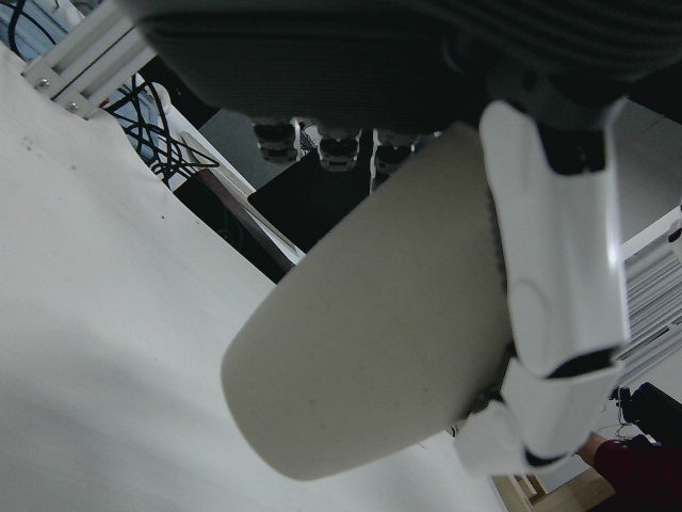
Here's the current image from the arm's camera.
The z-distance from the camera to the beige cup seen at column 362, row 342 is 11.4cm.
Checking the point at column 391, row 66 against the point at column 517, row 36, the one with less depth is the point at column 517, row 36.
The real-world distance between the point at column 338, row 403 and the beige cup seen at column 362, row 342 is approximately 1.9cm.
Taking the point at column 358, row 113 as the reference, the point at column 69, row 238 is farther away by 27.9cm.
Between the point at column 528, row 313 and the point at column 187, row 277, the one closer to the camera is the point at column 528, row 313.
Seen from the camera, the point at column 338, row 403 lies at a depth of 12.1cm.
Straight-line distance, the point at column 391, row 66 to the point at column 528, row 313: 4.7cm.
